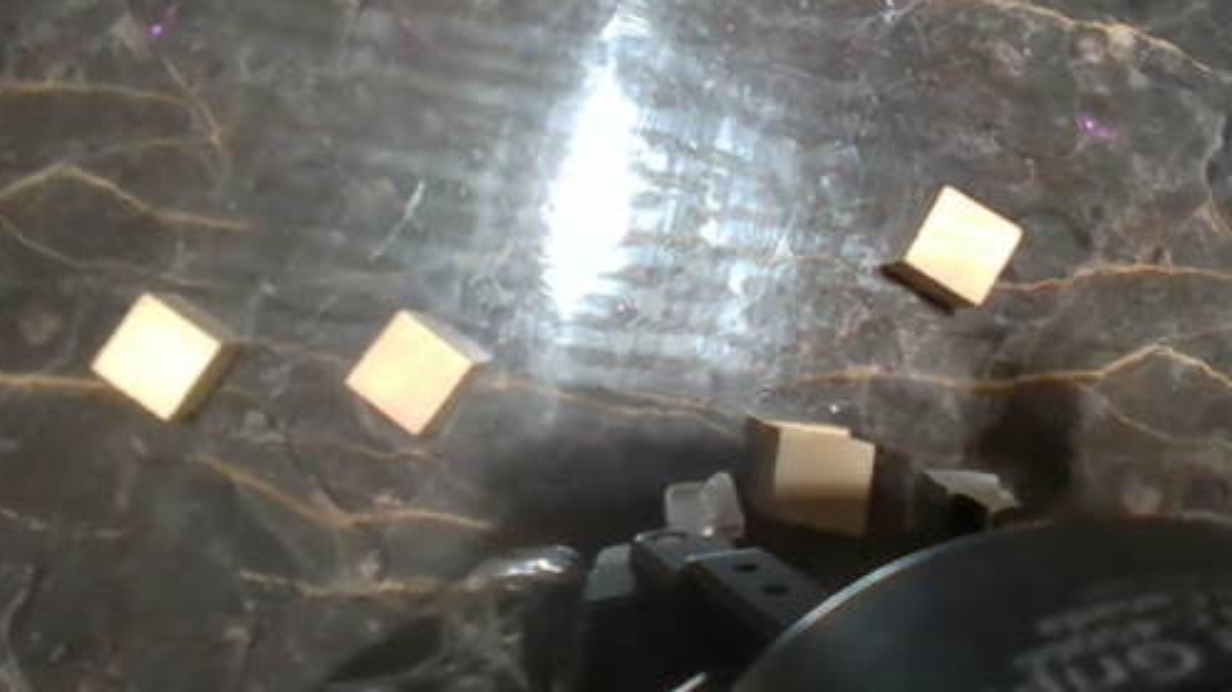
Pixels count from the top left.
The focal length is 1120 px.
Could you tell me whether the small tan block located at 167,355 would fit into a gap 4 cm wide?

yes

Can you tell how far the small tan block located at 167,355 is from the camera in cm?

23.7

